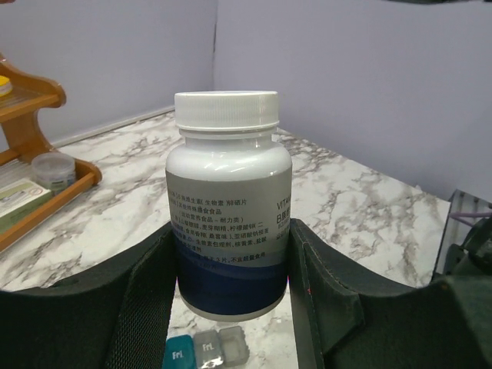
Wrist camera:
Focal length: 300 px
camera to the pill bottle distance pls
roughly 4.0 inches
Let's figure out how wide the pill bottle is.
roughly 1.8 inches
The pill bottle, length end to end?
roughly 3.4 inches
